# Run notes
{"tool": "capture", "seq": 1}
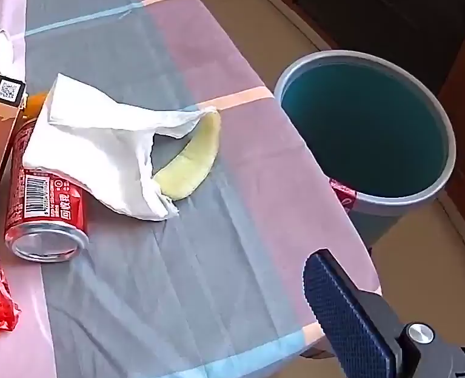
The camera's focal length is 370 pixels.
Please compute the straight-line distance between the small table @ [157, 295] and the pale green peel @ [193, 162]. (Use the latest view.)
The direct distance between the small table @ [157, 295] and the pale green peel @ [193, 162] works out to 10.9 cm.
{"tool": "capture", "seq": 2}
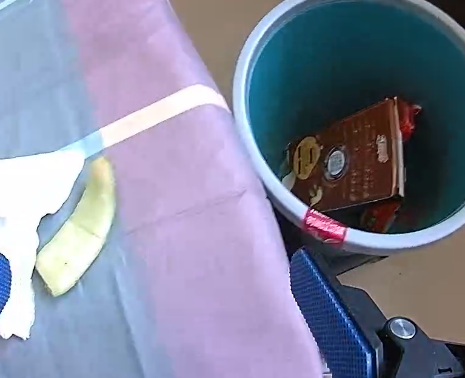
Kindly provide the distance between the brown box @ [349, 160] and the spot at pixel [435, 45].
A straight line from the brown box @ [349, 160] to the spot at pixel [435, 45] would be 15.2 cm long.
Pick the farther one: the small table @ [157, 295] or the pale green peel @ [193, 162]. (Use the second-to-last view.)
Of the small table @ [157, 295] and the pale green peel @ [193, 162], the more distant from the viewpoint is the pale green peel.
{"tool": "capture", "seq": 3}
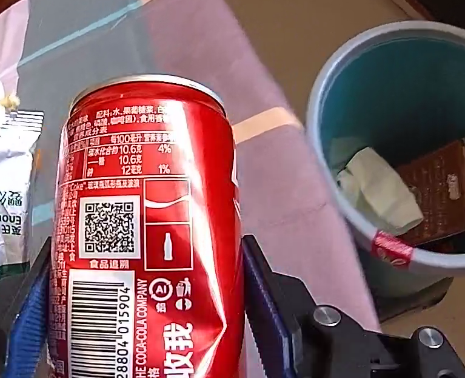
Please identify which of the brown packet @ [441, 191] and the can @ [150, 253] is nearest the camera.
The nearer to the camera, of the brown packet @ [441, 191] and the can @ [150, 253], is the can.
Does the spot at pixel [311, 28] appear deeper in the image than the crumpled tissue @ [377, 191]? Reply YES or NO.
YES.
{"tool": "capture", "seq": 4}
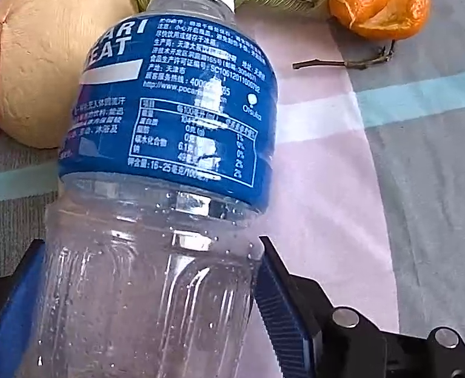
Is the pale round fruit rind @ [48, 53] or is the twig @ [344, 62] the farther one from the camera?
For the pale round fruit rind @ [48, 53] versus the twig @ [344, 62], the deeper object is the twig.
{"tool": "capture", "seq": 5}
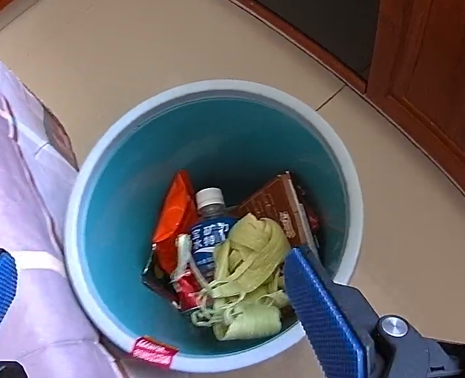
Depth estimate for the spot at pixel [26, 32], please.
From where the picture was taken, the spot at pixel [26, 32] is about 109.2 cm away.
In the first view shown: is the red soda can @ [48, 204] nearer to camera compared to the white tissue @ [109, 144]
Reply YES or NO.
YES.
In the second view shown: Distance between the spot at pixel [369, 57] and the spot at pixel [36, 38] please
Taking depth into account, the spot at pixel [369, 57] and the spot at pixel [36, 38] are 33.1 cm apart.
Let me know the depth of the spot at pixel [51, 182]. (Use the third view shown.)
Measured from the camera, the spot at pixel [51, 182] is 26.9 cm away.
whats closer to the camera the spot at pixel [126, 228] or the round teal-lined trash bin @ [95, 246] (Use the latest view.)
Checking the spot at pixel [126, 228] against the round teal-lined trash bin @ [95, 246], the one with less depth is the round teal-lined trash bin @ [95, 246].
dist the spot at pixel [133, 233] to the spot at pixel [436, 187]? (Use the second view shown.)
Measured point to point, the spot at pixel [133, 233] and the spot at pixel [436, 187] are 30.8 cm apart.
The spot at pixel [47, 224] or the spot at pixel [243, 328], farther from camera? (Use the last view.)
Of the spot at pixel [47, 224] and the spot at pixel [243, 328], the one farther from the camera is the spot at pixel [47, 224].
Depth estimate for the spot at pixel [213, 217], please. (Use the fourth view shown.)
In camera coordinates, the spot at pixel [213, 217] has a depth of 9.4 cm.
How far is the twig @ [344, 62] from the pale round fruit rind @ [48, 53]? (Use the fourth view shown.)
The pale round fruit rind @ [48, 53] lies at a distance from the twig @ [344, 62] of about 12.1 cm.
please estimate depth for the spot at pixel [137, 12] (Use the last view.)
The z-distance from the camera to the spot at pixel [137, 12] is 101.5 cm.
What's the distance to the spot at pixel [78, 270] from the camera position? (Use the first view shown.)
The distance between the lens and the spot at pixel [78, 270] is 24.2 cm.
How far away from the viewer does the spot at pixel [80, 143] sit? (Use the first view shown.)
The distance between the lens and the spot at pixel [80, 143] is 24.6 cm.
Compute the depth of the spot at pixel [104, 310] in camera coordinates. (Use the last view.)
The camera's distance to the spot at pixel [104, 310] comes out to 26.5 cm.
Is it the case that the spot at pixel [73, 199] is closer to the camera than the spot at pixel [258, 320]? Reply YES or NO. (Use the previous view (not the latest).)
YES.
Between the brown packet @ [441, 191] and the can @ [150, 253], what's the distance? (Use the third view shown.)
The direct distance between the brown packet @ [441, 191] and the can @ [150, 253] works out to 38.4 cm.
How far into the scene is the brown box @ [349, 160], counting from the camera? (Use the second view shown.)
The depth at the brown box @ [349, 160] is 39.0 cm.
